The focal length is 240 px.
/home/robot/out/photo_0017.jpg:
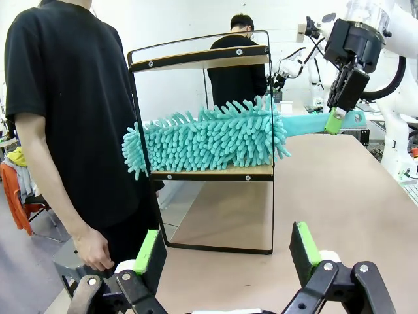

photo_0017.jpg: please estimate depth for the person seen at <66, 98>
About 41.9 centimeters.
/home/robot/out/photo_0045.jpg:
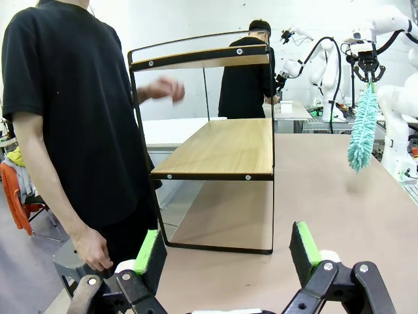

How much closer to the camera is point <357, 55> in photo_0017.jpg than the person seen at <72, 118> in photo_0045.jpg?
18.8 centimeters.
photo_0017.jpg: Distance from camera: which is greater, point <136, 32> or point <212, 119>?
Point <136, 32>.
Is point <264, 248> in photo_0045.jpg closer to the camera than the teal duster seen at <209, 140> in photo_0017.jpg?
No.
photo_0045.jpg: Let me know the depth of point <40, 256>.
About 149.7 centimeters.
